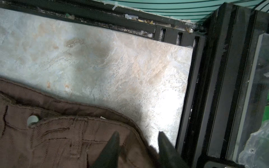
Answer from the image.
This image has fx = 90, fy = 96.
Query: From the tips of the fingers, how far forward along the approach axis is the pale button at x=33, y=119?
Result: 3.1 cm
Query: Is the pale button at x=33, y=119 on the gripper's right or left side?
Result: Left
